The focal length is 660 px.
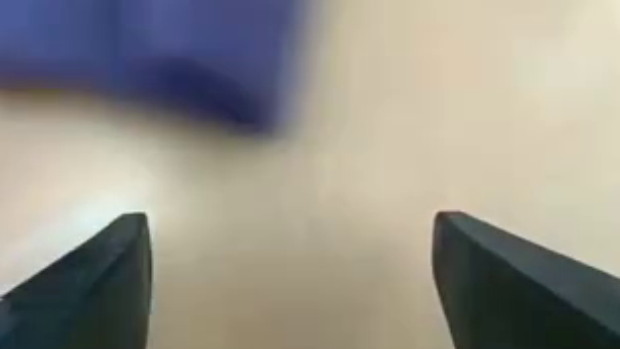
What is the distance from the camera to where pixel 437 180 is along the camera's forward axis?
0.13 metres

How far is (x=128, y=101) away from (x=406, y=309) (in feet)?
0.21

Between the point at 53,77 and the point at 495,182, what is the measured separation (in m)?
0.09

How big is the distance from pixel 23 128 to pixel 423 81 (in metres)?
0.08

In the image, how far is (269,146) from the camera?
0.13 metres

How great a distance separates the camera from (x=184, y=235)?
11.9cm

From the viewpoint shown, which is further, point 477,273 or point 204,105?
point 204,105

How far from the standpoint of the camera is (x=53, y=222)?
114mm

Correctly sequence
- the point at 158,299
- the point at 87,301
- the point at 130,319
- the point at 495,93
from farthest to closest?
1. the point at 495,93
2. the point at 158,299
3. the point at 130,319
4. the point at 87,301

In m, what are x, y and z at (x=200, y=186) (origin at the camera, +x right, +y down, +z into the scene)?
(-0.021, 0.002, 0.121)

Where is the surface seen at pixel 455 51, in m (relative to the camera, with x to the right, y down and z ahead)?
(0.030, -0.026, 0.138)

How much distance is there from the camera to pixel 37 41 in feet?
0.39

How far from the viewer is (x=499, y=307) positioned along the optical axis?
3.52 inches

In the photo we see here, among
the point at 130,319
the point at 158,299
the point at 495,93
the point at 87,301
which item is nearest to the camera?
the point at 87,301

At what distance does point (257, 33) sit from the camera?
0.13 meters

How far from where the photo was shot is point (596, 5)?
148 millimetres

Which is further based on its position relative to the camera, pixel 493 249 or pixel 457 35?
pixel 457 35

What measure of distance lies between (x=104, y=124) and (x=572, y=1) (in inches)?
4.04

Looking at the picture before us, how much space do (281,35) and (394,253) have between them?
4.8 centimetres

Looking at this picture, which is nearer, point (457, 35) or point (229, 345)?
point (229, 345)

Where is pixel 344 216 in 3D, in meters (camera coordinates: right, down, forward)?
(0.006, 0.008, 0.126)

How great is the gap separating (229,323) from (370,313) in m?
0.03

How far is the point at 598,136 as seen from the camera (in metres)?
0.14
